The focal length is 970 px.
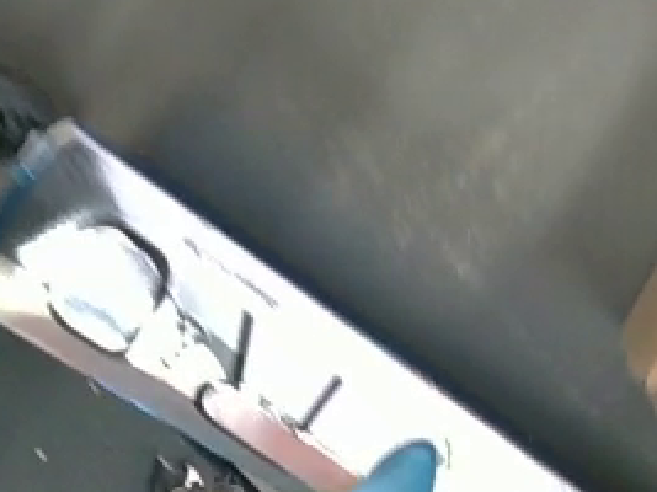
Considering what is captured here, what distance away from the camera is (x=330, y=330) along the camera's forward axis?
18.3 cm

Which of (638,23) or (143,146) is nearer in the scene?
(638,23)

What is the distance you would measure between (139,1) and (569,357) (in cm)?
12.7

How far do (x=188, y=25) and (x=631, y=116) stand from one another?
3.89 inches

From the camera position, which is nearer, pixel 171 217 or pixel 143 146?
pixel 171 217

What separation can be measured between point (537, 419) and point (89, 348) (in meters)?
0.099

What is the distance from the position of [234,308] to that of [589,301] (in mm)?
78

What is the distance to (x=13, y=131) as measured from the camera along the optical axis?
217 millimetres

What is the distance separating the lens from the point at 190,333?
0.188m

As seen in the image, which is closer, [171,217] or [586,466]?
[171,217]

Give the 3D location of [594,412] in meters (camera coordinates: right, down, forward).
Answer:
(0.057, 0.036, 0.213)

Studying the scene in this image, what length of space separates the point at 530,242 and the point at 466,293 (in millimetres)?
17

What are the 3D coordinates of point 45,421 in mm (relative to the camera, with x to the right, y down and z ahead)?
(-73, 45, 242)

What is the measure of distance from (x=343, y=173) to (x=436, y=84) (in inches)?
1.08

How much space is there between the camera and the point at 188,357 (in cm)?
18.8

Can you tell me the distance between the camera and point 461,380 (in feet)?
0.716

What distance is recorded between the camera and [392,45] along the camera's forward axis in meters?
0.217

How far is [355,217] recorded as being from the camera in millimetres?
222

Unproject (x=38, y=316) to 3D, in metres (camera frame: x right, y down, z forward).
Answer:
(-0.060, 0.014, 0.194)

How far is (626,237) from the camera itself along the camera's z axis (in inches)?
8.23

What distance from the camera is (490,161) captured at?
0.214 meters
